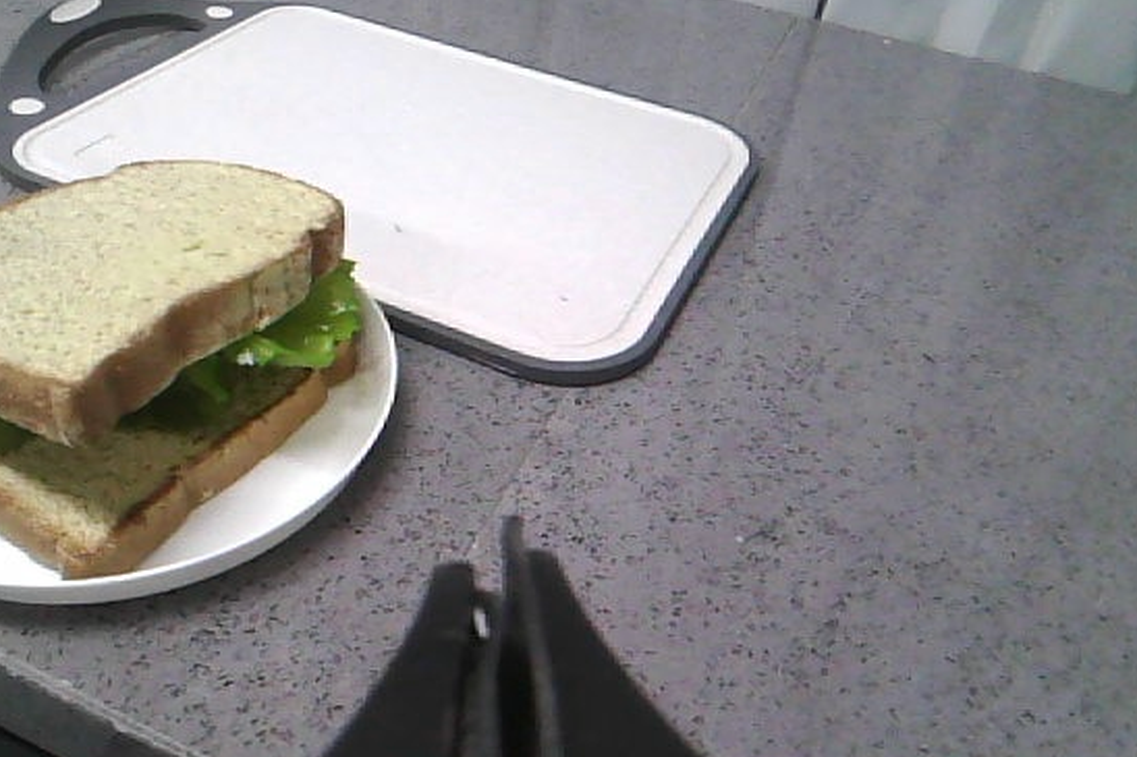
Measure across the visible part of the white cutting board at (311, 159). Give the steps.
Physical span: about 30.5 cm
Opposite edges: (93, 97), (697, 270)
Span in pixels = sqrt((697 - 93)^2 + (270 - 97)^2) = 628 px
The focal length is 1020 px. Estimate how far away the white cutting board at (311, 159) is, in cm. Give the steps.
Distance = focal length * physical span / span in pixels = 1020 * 30.5 / 628 = 49.5 cm
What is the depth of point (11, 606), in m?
0.291
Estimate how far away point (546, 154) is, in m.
0.507
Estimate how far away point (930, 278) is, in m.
0.466
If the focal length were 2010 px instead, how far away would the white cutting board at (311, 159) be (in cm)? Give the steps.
Distance = focal length * physical span / span in pixels = 2010 * 30.5 / 628 = 97.6 cm
